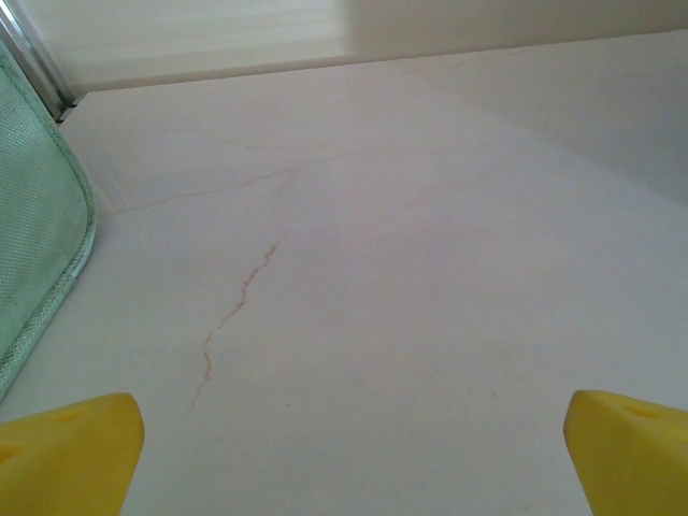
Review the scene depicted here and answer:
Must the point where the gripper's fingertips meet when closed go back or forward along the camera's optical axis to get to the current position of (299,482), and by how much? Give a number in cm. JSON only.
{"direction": "forward", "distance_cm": 5.8}

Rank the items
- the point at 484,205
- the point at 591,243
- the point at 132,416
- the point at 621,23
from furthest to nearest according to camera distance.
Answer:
the point at 621,23
the point at 484,205
the point at 591,243
the point at 132,416

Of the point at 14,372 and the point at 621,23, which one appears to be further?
the point at 621,23

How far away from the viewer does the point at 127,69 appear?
1.382 feet

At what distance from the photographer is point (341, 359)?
7.21 inches

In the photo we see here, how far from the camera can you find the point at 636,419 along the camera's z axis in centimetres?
7.4

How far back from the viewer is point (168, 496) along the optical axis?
15.3 centimetres

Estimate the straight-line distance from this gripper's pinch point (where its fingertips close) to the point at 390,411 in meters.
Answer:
0.078

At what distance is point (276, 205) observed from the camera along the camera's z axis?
0.258 metres

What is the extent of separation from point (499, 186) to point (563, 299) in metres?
0.085

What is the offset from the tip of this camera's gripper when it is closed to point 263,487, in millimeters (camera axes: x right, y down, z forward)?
(-31, 48, 58)

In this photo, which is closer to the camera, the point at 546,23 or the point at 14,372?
the point at 14,372

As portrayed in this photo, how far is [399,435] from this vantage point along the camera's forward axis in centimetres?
15.9

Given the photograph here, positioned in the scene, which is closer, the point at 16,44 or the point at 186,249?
the point at 186,249

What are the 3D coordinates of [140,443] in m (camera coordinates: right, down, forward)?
(-0.046, 0.042, 0.095)

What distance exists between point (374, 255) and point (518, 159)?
120mm

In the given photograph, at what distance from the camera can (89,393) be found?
184 mm

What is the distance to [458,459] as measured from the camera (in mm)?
151

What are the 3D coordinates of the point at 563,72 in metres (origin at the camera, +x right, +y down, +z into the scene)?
(0.176, -0.148, 0.336)

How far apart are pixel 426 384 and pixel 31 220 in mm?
194

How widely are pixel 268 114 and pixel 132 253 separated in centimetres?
16.1

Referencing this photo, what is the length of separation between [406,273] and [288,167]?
122 mm

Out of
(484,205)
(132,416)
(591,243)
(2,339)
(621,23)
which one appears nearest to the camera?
(132,416)

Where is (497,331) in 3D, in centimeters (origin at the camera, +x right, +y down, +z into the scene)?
(6.7, 3.3, 18.5)

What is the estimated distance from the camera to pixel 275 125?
326 millimetres

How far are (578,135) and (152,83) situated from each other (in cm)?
39.7

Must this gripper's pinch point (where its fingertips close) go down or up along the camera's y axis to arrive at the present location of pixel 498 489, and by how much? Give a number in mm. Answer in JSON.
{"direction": "down", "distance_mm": 45}
